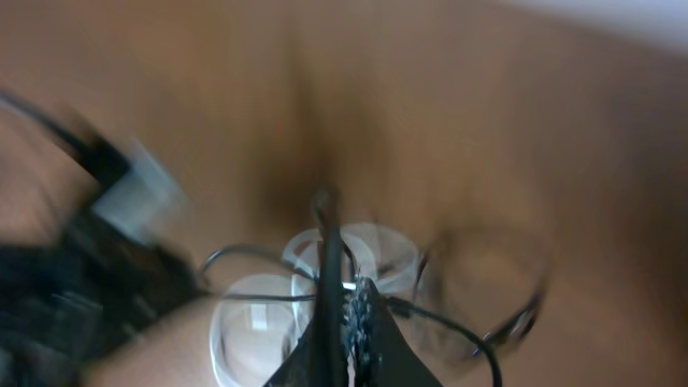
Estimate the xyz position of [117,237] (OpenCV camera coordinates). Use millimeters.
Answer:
(-132, 27, 206)

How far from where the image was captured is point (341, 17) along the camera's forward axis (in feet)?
1.44

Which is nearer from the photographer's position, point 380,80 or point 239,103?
point 380,80

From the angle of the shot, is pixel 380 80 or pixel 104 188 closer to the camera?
pixel 104 188

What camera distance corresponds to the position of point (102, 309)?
199 mm

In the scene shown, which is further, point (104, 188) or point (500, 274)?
point (500, 274)

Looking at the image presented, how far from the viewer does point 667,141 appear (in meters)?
0.33

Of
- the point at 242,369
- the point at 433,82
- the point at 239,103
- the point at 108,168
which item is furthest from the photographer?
the point at 239,103

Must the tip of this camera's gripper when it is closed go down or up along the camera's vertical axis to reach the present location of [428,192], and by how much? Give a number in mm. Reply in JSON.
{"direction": "up", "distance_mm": 34}

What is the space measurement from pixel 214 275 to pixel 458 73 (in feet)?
1.16

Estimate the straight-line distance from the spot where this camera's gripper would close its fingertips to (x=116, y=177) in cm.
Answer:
15.8

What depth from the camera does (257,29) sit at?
0.46 meters

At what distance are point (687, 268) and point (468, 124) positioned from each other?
0.23m

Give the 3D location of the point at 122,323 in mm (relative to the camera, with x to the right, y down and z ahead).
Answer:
(-133, 80, 210)

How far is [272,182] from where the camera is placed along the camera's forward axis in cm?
40.3

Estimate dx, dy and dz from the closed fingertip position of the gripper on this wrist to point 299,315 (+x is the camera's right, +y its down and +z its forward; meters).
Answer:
(-0.042, 0.093, 0.265)

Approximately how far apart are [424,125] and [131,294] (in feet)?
1.02

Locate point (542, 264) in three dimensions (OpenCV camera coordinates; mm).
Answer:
(190, 69, 327)

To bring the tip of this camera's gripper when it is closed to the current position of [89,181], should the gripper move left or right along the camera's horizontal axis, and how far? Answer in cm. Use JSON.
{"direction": "left", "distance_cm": 13.2}

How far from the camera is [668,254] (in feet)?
1.01

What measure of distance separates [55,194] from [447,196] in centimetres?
50.4

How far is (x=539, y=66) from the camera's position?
14.69 inches

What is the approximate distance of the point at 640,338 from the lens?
0.30m

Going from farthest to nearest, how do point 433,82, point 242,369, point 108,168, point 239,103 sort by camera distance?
point 239,103
point 433,82
point 242,369
point 108,168

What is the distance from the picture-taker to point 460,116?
0.38 metres

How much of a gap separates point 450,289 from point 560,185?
0.489 feet
